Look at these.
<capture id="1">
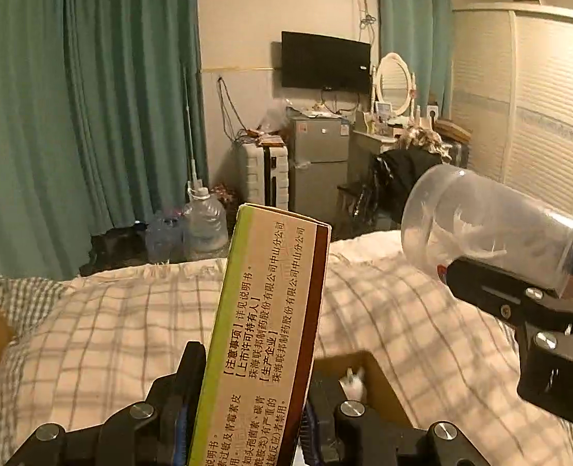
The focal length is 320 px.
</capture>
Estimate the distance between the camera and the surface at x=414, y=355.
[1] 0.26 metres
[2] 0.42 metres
2
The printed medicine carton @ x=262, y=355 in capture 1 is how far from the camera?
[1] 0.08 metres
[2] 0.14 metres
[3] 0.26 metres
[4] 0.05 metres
1
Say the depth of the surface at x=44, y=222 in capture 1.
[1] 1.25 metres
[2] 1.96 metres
1
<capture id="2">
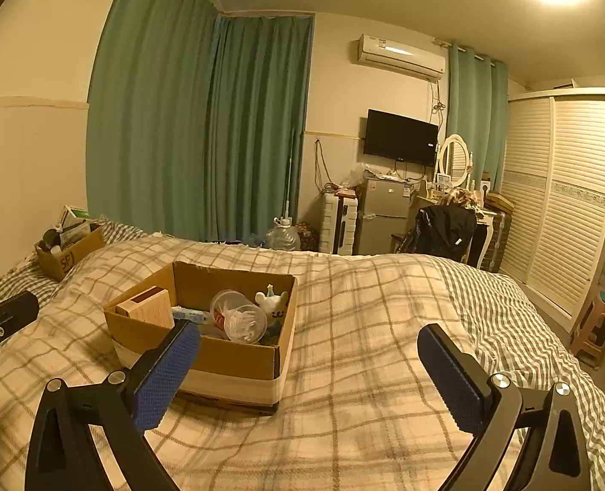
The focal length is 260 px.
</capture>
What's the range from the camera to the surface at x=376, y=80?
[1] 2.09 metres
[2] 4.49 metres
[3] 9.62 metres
1
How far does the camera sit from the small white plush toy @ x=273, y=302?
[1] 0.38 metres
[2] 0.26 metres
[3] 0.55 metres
1
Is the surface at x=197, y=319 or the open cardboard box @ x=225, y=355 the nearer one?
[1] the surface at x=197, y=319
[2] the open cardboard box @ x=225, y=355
2
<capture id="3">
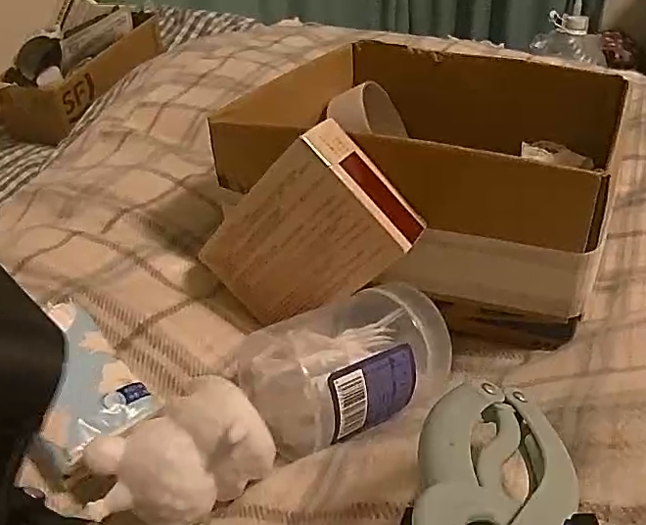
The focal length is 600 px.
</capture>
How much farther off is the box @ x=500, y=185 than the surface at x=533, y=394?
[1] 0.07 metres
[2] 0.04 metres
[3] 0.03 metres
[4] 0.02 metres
2
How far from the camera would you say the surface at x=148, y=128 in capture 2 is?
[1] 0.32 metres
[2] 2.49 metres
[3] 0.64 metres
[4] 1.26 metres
4
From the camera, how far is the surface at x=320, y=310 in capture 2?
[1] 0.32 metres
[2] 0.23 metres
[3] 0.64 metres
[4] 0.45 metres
4
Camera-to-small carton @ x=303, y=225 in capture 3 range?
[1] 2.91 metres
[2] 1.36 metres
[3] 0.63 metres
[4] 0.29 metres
4
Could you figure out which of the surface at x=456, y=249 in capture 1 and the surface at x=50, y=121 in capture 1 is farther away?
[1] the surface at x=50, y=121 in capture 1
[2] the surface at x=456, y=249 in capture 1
1
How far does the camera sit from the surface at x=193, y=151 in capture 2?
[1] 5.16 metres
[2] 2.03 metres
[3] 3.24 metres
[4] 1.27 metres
2
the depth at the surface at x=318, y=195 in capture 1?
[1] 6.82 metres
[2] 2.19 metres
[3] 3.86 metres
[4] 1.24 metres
2
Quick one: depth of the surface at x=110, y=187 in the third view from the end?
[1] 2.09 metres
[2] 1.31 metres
1
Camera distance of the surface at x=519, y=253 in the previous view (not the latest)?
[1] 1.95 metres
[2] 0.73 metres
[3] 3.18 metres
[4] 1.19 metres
1
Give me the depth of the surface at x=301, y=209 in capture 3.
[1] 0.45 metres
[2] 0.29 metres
2
